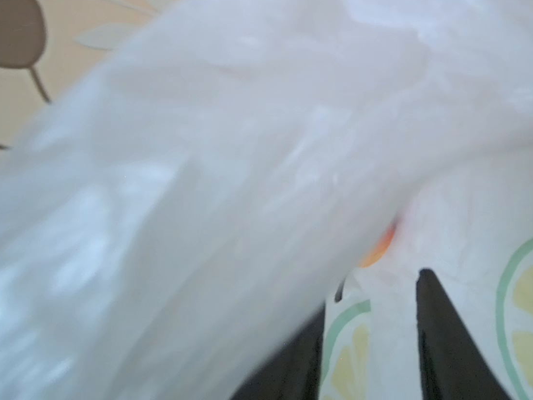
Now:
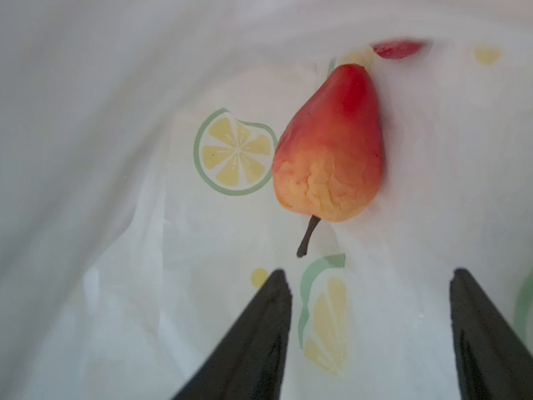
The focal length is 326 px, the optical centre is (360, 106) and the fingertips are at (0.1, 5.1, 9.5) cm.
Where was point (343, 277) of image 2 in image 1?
[367, 321]
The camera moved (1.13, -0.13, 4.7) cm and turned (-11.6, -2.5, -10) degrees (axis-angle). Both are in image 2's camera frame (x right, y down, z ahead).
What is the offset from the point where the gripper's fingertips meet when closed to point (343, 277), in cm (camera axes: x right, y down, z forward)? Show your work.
In image 1: (367, 321)
Lens distortion: small, but non-square pixels can throw off triangulation
Estimated depth ≈ 15.4 cm
Right of the camera ≈ -0.8 cm
Down from the camera ≈ 7.5 cm
Offset = (right, down, depth) - fingertips = (-0.8, 7.5, 15.4) - (0.1, 5.1, 9.5) = (-0.9, 2.4, 5.9) cm
Is that point where the fingertips would close? no
